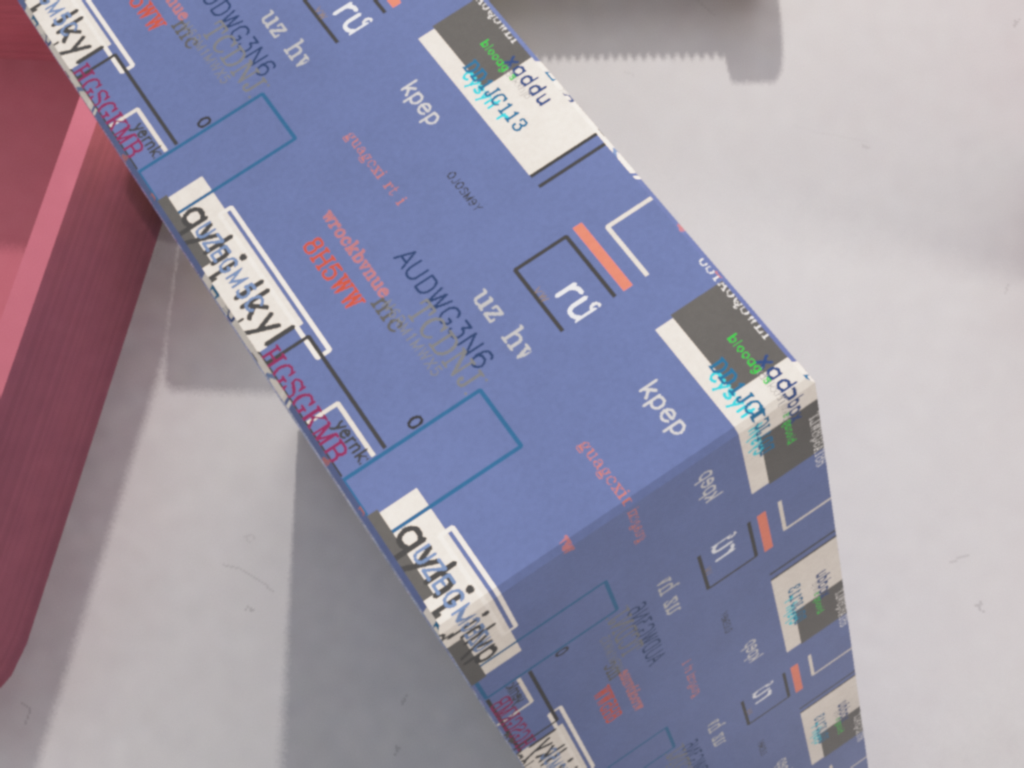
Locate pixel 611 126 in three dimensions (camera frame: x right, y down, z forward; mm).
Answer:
(26, -68, 525)

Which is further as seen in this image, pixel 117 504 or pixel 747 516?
pixel 117 504

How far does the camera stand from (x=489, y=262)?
26.6 centimetres

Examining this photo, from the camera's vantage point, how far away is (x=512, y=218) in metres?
0.268

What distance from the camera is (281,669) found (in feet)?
1.543

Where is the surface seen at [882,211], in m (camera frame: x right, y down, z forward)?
(0.093, -0.043, 0.496)

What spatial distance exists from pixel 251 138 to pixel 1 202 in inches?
11.29

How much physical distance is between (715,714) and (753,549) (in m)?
0.052

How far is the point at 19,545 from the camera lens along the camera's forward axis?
1.573 ft

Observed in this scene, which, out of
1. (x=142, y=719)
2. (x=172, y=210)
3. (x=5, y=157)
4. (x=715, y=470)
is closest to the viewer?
(x=715, y=470)

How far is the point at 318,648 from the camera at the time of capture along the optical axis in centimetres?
47.1

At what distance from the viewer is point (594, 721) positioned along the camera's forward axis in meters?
0.292

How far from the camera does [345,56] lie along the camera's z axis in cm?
28.7

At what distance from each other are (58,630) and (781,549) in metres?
0.256

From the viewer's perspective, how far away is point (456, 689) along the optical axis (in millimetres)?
459

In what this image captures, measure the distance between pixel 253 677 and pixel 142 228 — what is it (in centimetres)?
13.1

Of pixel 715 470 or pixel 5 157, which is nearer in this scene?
pixel 715 470

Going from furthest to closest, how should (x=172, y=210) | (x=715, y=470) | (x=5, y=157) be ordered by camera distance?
(x=5, y=157) → (x=172, y=210) → (x=715, y=470)

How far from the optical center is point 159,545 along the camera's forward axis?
49.3cm

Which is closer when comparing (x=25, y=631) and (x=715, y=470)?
(x=715, y=470)

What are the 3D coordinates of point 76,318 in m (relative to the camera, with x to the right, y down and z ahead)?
(-0.110, -0.017, 0.497)

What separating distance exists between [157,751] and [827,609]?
21.1cm

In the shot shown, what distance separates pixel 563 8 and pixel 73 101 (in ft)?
0.466
